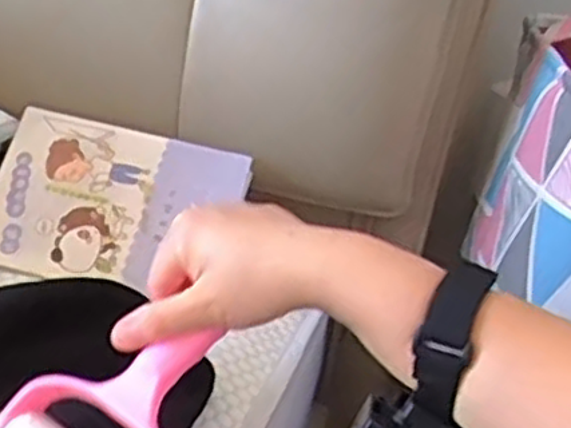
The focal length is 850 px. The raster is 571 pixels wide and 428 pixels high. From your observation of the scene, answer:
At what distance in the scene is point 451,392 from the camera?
405mm

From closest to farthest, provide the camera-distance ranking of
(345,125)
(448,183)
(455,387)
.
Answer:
1. (455,387)
2. (345,125)
3. (448,183)

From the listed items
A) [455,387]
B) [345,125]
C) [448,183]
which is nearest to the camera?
[455,387]

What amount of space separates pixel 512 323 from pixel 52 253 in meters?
0.391

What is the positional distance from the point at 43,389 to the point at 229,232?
0.137 metres

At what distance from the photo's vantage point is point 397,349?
1.393 feet

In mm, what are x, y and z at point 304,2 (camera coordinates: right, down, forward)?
(14, -162, 656)

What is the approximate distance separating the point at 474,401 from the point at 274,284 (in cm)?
11.3

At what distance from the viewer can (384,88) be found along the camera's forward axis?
0.688 meters

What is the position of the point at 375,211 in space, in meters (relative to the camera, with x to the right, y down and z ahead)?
(0.078, -0.002, 0.746)

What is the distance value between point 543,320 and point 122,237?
365 millimetres

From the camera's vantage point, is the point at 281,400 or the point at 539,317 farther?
the point at 281,400

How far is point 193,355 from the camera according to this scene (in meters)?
0.453

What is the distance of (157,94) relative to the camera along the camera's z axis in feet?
2.300

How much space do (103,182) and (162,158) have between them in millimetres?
51

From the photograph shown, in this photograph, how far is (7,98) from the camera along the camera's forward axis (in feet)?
2.426

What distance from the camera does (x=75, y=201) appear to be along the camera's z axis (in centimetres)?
68.3

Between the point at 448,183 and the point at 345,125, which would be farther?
the point at 448,183

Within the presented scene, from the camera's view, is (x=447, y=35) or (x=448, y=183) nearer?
(x=447, y=35)

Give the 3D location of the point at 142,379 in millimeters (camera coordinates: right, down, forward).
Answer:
(-76, 88, 451)

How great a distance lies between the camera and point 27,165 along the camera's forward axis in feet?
2.290

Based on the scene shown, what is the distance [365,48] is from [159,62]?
165mm

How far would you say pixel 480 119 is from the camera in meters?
0.877
